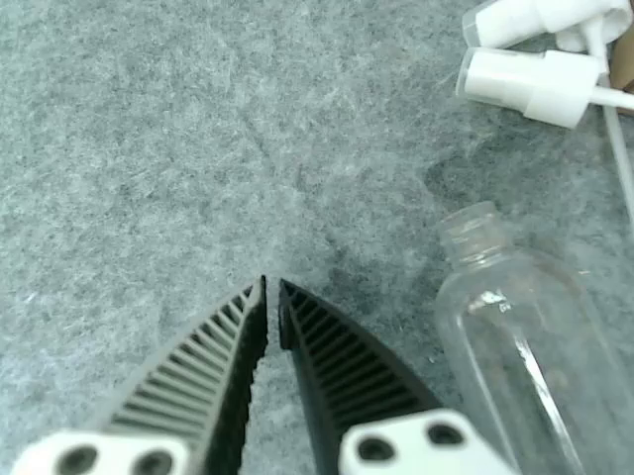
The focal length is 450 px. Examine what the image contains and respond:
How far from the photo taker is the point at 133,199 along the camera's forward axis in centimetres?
16.8

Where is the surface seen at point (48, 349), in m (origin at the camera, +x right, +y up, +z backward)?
(-0.096, -0.039, -0.161)

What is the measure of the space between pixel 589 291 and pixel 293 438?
109 millimetres

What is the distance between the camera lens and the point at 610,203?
0.500ft

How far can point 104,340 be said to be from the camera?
0.524ft

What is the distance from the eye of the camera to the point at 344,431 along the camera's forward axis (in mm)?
80

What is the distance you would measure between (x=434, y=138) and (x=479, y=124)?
17 mm

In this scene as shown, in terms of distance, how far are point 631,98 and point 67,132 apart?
20.1cm

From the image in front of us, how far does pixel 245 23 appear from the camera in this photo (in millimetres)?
176

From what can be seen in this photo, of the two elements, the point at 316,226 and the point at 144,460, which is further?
the point at 316,226

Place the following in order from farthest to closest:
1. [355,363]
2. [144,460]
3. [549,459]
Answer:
[549,459] > [355,363] > [144,460]

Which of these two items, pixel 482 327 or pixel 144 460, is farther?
pixel 482 327

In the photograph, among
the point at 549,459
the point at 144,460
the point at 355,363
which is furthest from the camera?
the point at 549,459

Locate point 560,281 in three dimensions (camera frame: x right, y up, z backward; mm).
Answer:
(79, -13, -146)

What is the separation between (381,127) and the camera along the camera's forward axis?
0.164m

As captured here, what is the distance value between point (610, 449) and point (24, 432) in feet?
0.634

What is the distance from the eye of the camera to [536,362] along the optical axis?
142mm

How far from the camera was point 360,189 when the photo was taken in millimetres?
161

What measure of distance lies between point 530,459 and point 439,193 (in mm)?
89

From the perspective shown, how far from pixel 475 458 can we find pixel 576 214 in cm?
11.3

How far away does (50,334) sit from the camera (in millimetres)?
161

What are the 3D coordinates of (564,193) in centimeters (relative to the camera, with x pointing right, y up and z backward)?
(8.5, 1.6, -15.4)
